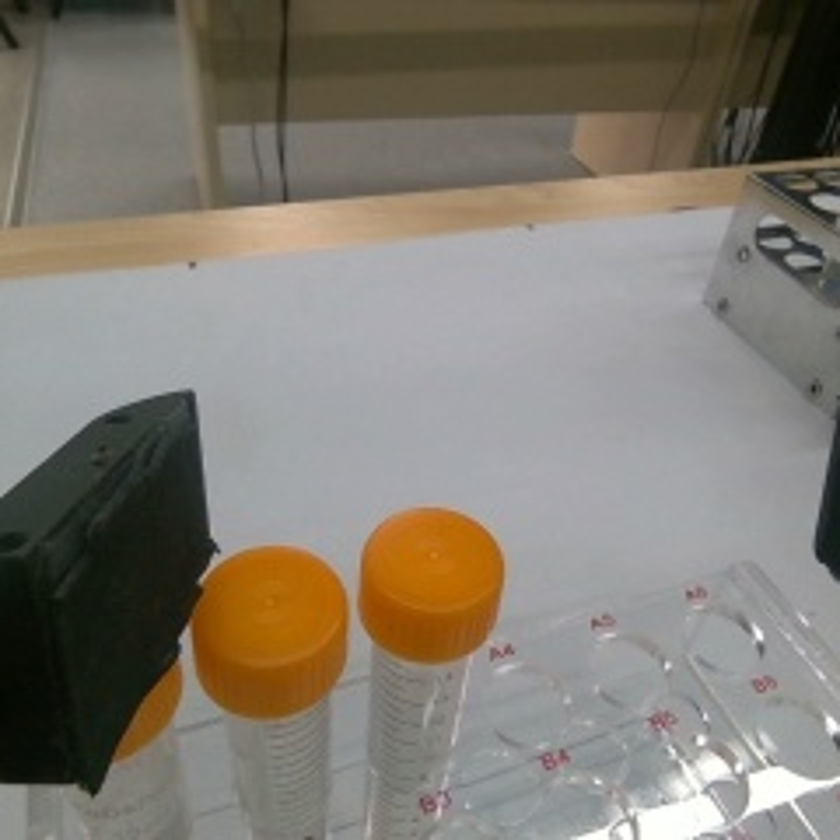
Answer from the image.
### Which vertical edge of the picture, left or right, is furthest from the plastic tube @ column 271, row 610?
right

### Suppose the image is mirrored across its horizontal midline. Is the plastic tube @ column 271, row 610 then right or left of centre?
left

